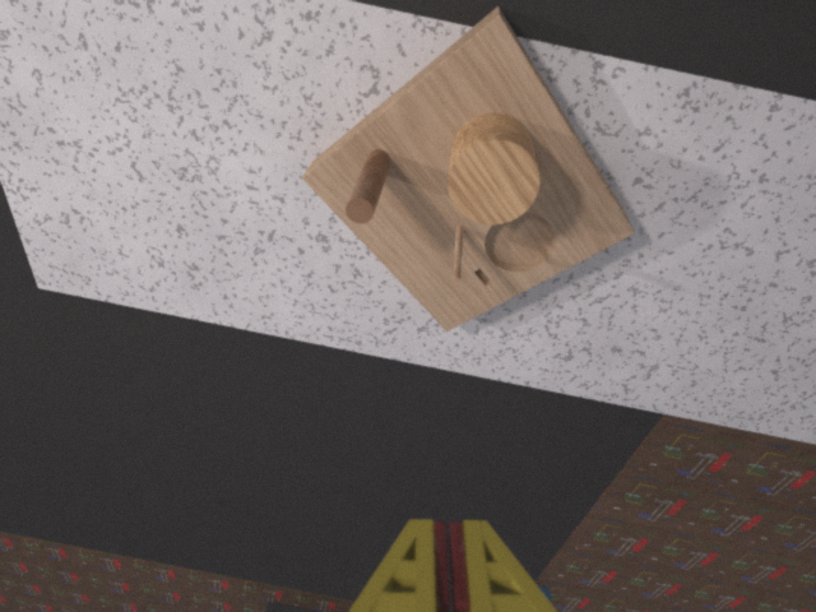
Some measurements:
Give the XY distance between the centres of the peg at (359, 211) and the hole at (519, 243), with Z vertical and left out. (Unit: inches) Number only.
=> 3.8
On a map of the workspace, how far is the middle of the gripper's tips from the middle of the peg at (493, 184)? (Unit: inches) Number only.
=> 0.8
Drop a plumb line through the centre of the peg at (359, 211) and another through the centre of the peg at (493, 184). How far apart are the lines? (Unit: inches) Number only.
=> 2.5
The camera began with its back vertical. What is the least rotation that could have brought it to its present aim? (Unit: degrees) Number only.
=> 52
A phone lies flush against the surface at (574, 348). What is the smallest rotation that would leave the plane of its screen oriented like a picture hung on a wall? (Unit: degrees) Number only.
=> 90
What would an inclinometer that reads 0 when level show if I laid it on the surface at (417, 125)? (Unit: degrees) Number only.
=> 0
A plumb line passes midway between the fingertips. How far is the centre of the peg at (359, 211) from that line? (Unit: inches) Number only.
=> 2.1
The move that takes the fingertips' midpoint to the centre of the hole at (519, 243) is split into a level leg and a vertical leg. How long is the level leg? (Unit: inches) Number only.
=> 3.1
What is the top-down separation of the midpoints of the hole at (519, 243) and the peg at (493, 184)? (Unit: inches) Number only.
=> 2.3
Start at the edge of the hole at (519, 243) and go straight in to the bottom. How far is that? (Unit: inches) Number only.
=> 0.4
